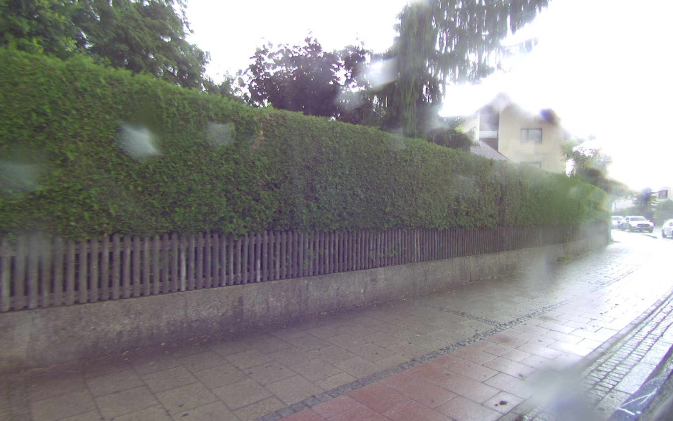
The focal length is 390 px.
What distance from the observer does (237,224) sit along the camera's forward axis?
4272mm

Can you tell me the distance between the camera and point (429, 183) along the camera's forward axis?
6760 mm

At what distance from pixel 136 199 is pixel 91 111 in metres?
0.83

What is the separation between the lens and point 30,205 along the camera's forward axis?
10.0 feet

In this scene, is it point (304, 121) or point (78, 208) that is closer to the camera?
point (78, 208)

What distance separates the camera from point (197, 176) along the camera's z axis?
155 inches

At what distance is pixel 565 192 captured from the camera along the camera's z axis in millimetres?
12222

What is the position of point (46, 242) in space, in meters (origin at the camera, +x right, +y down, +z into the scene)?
(-2.41, 0.25, 3.11)

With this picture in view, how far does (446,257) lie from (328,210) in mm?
3122

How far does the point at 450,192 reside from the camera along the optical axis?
23.7ft

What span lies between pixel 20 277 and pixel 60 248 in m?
0.34

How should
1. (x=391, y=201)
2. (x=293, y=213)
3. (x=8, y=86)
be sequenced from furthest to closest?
(x=391, y=201), (x=293, y=213), (x=8, y=86)

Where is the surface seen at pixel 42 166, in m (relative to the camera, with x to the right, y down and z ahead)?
(-2.43, -0.35, 3.10)

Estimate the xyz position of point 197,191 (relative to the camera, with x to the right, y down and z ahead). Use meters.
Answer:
(-1.44, -0.19, 3.95)

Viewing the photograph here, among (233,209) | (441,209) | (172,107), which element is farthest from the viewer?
(441,209)

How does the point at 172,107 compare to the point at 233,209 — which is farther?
the point at 233,209

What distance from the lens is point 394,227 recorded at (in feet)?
20.5

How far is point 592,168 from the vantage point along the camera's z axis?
21.1 metres

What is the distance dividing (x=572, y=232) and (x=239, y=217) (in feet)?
40.9

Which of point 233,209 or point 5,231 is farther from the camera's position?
point 233,209

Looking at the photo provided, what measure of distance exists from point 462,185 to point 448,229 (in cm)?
88

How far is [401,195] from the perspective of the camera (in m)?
6.19

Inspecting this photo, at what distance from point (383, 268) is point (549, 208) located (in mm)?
7278
